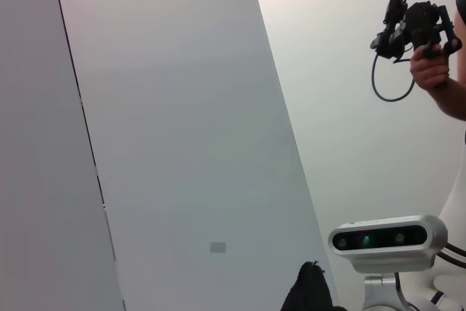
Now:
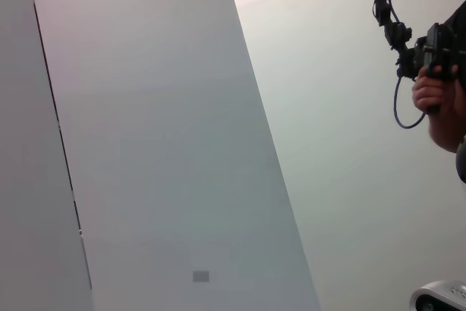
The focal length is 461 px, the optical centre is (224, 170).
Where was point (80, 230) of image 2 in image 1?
[103, 204]
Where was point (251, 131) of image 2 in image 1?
[267, 108]
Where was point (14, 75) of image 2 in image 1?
[37, 55]
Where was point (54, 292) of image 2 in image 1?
[80, 261]
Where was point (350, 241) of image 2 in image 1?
[366, 215]
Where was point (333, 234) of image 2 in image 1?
[350, 208]
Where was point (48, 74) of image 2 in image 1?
[70, 52]
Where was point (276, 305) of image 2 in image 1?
[290, 275]
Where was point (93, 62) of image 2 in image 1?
[113, 41]
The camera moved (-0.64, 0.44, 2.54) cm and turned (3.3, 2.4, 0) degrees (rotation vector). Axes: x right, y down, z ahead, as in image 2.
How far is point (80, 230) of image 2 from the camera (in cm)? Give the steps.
Same point in image 1: (103, 204)
Lens distortion: small
Corrected for the turn = (103, 204) rotated by (-3.3, -2.4, 0) degrees = (81, 231)
Parallax in x = 81 - 80 = 1 px, too small to triangulate
Estimated depth ≈ 80.4 cm
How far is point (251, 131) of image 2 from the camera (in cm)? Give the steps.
Same point in image 1: (267, 108)
Lens distortion: small
Corrected for the turn = (267, 108) rotated by (-3.3, -2.4, 0) degrees = (247, 135)
Parallax in x = 247 - 251 = -4 px, too small to triangulate
Estimated depth ≈ 88.9 cm
